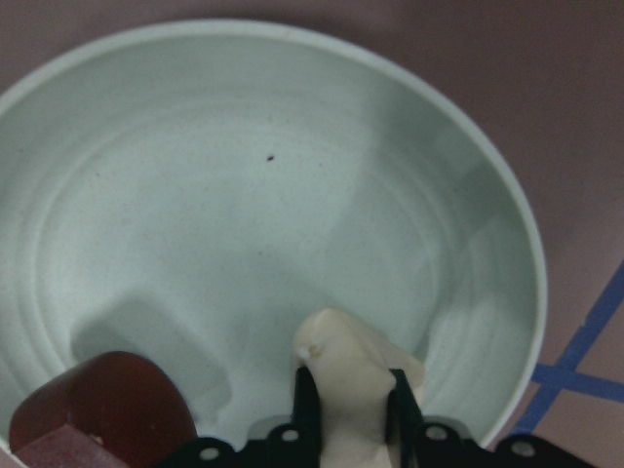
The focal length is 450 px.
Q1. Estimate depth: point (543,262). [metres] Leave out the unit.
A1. 0.139

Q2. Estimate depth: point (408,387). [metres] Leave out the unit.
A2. 0.134

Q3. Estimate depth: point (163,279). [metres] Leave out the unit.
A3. 0.164

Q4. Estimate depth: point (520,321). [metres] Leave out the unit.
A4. 0.154

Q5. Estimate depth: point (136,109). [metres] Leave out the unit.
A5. 0.133

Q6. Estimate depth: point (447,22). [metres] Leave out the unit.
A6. 0.134

